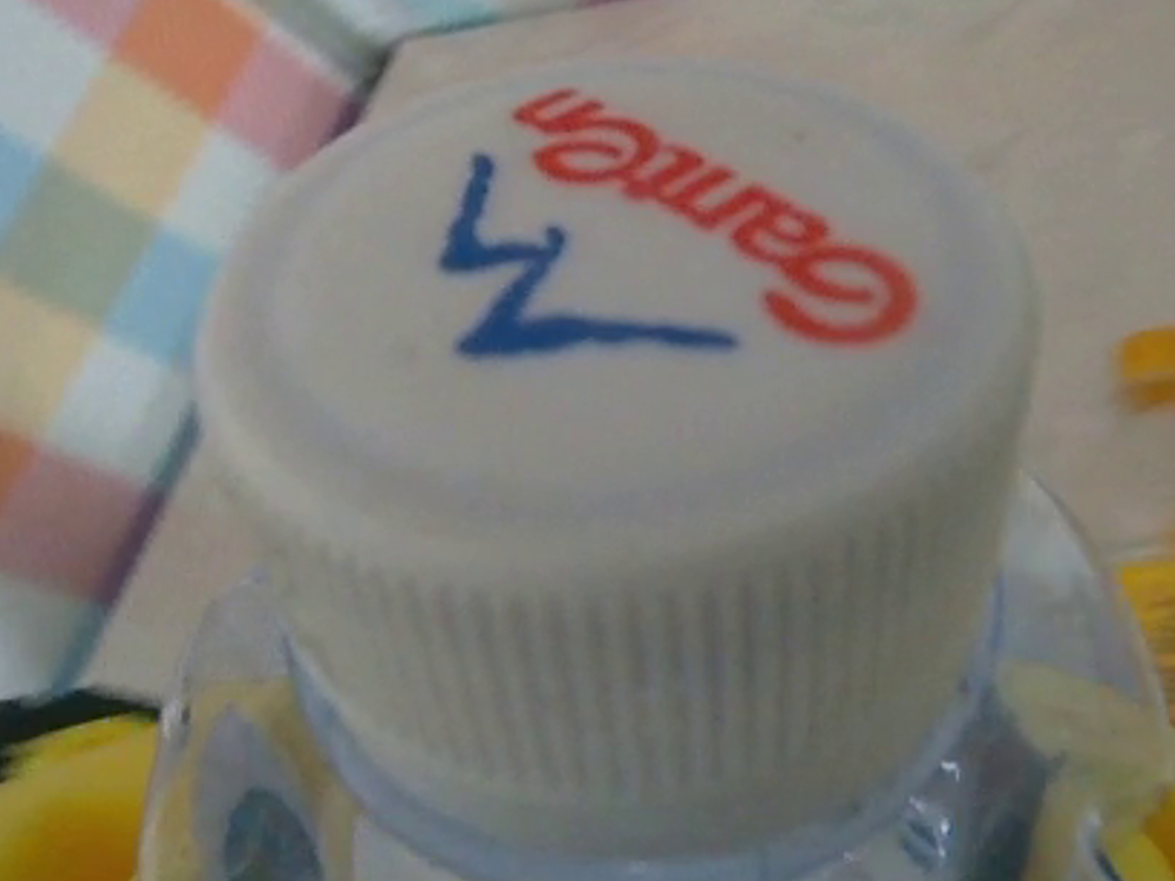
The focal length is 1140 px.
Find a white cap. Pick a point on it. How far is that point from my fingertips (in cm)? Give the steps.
Where the fingertips would meet: pixel (644, 738), depth ≈ 9.3 cm
White cap: pixel (617, 378), depth ≈ 6.2 cm
Ahead = object depth - fingertip depth = 6.2 - 9.3 = -3.1 cm
Right of the fingertips ≈ -0.2 cm
Down from the fingertips ≈ -3.1 cm
Distance = √(ahead² + right² + down²) = √((-3.1)² + (-0.2)² + (-3.1)²) = 4.4 cm
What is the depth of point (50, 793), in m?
0.071
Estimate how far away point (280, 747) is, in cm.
7.6
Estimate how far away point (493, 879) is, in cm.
6.8
